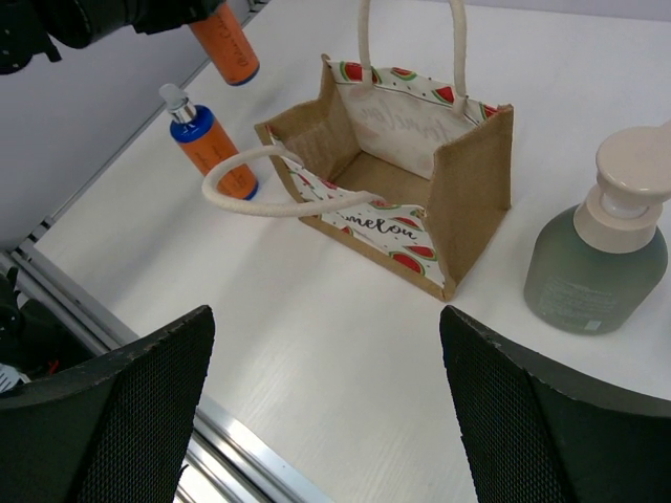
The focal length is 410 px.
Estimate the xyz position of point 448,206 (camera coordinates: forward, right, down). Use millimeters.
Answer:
(349, 96, -41)

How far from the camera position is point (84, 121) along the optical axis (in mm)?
754

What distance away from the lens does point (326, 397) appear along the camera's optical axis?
41.2cm

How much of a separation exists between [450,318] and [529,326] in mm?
298

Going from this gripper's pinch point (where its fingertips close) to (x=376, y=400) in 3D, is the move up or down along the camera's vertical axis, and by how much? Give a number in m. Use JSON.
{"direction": "down", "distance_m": 0.121}

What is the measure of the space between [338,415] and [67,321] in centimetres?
40.9

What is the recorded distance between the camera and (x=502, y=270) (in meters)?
0.426

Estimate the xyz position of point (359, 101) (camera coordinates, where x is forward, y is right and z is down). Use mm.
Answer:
(459, 27, -172)

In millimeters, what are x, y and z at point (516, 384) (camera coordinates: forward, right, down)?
(88, 39, 28)

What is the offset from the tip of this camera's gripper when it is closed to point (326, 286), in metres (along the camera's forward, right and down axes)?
(0.326, -0.006, 0.016)

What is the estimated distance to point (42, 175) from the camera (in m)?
0.733

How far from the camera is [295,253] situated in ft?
1.674

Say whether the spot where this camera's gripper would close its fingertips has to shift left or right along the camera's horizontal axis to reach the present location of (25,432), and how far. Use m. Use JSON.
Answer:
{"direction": "left", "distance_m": 0.040}

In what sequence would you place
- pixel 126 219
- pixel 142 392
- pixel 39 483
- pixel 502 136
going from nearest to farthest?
1. pixel 39 483
2. pixel 142 392
3. pixel 502 136
4. pixel 126 219

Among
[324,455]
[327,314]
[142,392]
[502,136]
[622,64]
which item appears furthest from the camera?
[622,64]

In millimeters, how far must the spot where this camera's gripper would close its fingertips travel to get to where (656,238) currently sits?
251

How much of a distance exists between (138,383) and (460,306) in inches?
14.68

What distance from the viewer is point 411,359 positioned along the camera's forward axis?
40.7 centimetres

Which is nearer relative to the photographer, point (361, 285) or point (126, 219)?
point (361, 285)

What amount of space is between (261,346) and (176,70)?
0.677 meters

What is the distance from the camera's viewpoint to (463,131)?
15.43 inches

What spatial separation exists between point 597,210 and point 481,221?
0.523 feet

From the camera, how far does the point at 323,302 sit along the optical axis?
0.466 metres

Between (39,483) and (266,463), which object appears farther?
(266,463)

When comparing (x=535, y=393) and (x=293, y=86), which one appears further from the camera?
(x=293, y=86)

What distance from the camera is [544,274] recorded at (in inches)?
12.97

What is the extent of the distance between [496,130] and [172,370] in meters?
0.323
